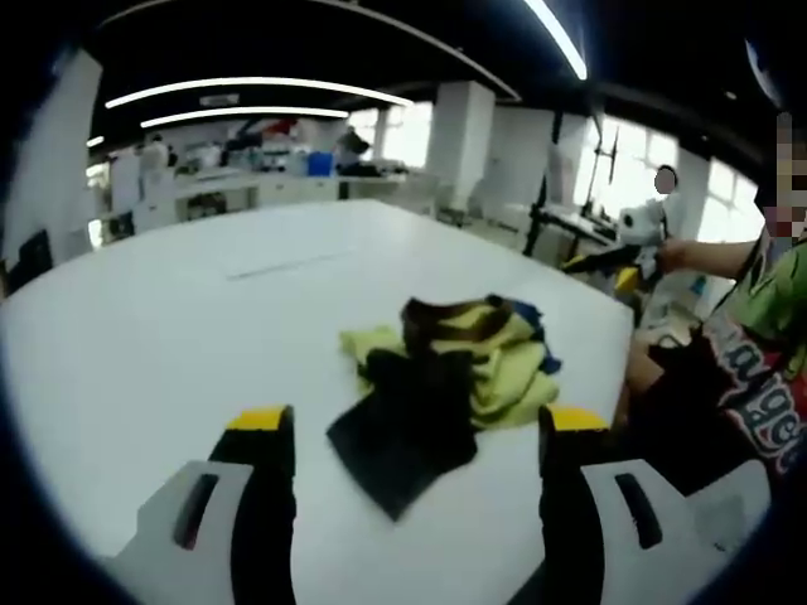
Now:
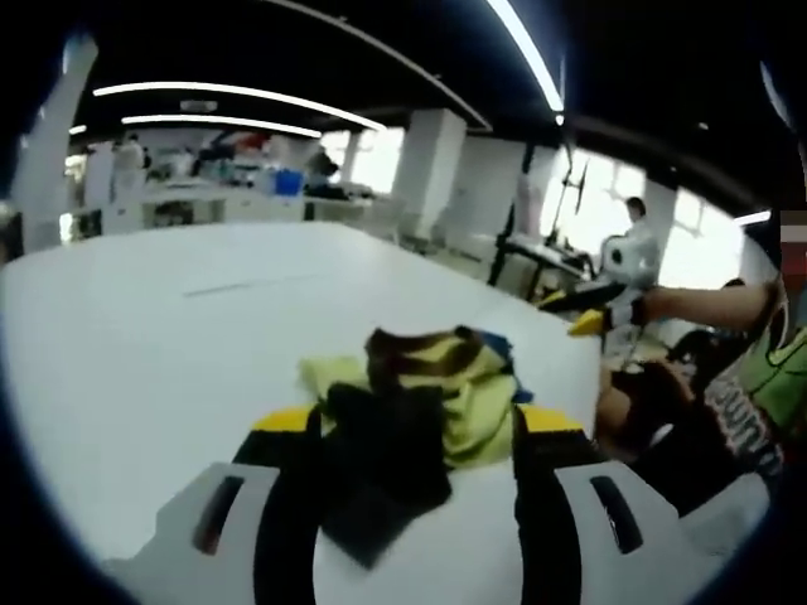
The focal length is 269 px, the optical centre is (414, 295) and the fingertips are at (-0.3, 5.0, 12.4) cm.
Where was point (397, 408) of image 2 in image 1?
[428, 371]
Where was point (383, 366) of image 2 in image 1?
[418, 333]
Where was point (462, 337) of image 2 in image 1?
[493, 305]
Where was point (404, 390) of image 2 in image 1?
[436, 354]
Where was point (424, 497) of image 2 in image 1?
[450, 455]
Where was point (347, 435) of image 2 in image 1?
[383, 396]
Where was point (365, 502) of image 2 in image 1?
[396, 459]
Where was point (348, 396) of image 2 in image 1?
[386, 360]
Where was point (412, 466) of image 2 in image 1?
[441, 426]
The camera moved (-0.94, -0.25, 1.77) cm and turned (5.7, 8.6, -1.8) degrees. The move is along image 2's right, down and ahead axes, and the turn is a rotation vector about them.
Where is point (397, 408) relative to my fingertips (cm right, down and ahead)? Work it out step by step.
Same point in image 1: (428, 371)
Lens distortion: too large to triangulate
Depth by eye: about 18.8 cm
Right of the camera: about -1.3 cm
Down from the camera: about 8.4 cm
From the fingertips = (right, down, depth) - fingertips = (-1.3, 8.4, 18.8) - (-0.3, 5.0, 12.4) = (-1.0, 3.4, 6.4) cm
Between the fingers? no
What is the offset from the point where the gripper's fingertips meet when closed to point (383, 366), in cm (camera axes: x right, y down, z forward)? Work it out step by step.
Same point in image 1: (418, 333)
Lens distortion: too large to triangulate
Depth by eye: about 21.3 cm
Right of the camera = (x - centre x) * depth / focal length = (383 - 414) * 21.3 / 269 = -2.5 cm
Down from the camera = (y - centre y) * depth / focal length = (366 - 295) * 21.3 / 269 = 5.6 cm
From the fingertips = (right, down, depth) - fingertips = (-2.5, 5.6, 21.3) - (-0.3, 5.0, 12.4) = (-2.2, 0.6, 8.9) cm
Between the fingers? no
